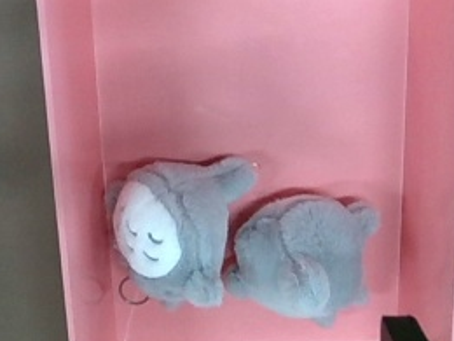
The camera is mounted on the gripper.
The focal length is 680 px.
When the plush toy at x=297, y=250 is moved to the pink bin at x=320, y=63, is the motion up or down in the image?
up
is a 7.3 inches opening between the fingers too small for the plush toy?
No.
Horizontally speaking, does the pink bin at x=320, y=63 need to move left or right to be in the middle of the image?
left
